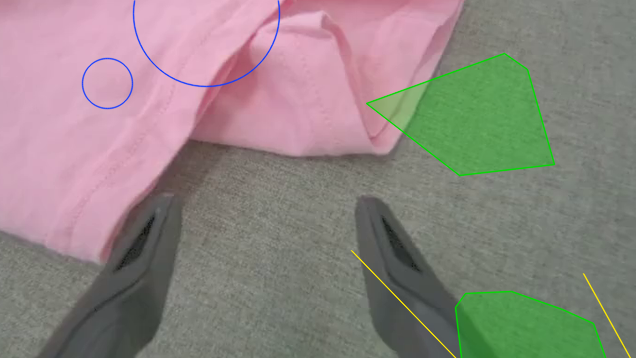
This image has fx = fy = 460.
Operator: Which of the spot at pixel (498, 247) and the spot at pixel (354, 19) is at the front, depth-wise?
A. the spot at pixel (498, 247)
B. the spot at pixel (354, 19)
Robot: A
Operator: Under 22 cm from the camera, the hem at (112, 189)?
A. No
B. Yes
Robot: B
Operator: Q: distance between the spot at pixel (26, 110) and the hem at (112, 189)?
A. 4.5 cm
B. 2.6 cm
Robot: A
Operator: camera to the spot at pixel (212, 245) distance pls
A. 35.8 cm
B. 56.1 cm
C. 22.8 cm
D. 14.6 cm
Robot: D
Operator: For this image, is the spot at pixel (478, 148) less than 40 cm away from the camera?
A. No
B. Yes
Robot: B
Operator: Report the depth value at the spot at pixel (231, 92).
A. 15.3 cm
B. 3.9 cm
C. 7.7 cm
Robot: A
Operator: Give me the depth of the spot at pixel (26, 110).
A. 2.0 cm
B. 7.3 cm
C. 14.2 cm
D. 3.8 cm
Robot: C
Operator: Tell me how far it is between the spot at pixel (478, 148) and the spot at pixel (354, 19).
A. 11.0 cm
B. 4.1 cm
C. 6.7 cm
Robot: C
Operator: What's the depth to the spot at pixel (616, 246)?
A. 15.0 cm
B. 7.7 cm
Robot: A
